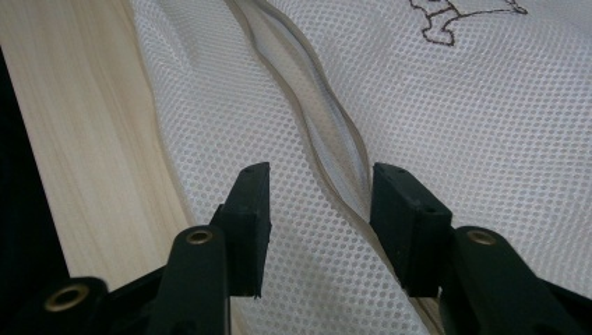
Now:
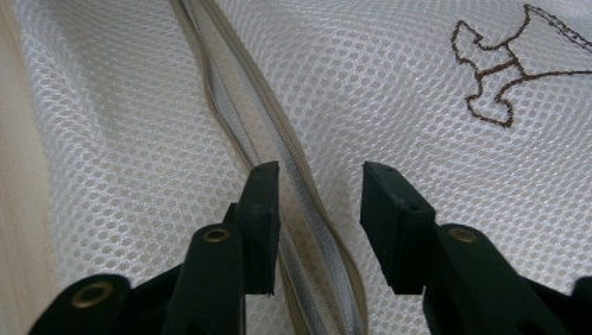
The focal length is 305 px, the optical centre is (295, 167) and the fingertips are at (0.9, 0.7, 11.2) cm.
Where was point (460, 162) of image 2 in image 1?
[423, 71]
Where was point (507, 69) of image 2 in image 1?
[447, 11]
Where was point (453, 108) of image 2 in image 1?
[413, 35]
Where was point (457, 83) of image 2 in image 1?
[413, 20]
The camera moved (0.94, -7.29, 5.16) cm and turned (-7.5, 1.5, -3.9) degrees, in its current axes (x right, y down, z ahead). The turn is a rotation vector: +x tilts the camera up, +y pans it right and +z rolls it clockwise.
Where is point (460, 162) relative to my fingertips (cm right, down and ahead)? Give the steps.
Match in image 1: (423, 71)
Lens distortion: small
With the camera's turn undone = (423, 71) rotated by (7.5, -1.5, 3.9) degrees = (428, 36)
Disparity in y = 36 - 162 = -126 px
Pixels from centre = 36 - 167 = -131 px
Depth = (focal length × move down - pixels from centre × move ahead) / disparity = (305 × (-7.29) - (-131) × 5.16) / (-126) = (-2223.45 - (-675.96)) / (-126) = -1547.49 / (-126) = 12.3 cm
Right of the camera = (x - centre x) × depth / focal length = (460 - 295) × 12.3 / 305 = 6.7 cm
Down from the camera = (y - centre y) × depth / focal length = (162 - 167) × 12.3 / 305 = -0.2 cm
Offset = (right, down, depth) - fingertips = (6.7, -0.2, 12.3) - (0.9, 0.7, 11.2) = (5.8, -0.9, 1.1) cm
Between the fingers? no
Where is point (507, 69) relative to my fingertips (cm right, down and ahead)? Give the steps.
Match in image 1: (447, 11)
Lens distortion: small
With the camera's turn undone = (447, 11) rotated by (7.5, -1.5, 3.9) degrees = (461, -29)
Disparity in y = -29 - 69 = -98 px
Pixels from centre = -29 - 167 = -196 px
Depth = (focal length × move down - pixels from centre × move ahead) / disparity = (305 × (-7.29) - (-196) × 5.16) / (-98) = (-2223.45 - (-1011.36)) / (-98) = -1212.09 / (-98) = 12.4 cm
Right of the camera ≈ 8.8 cm
Down from the camera ≈ -4.0 cm
Offset = (right, down, depth) - fingertips = (8.8, -4.0, 12.4) - (0.9, 0.7, 11.2) = (7.9, -4.7, 1.2) cm
Between the fingers? no
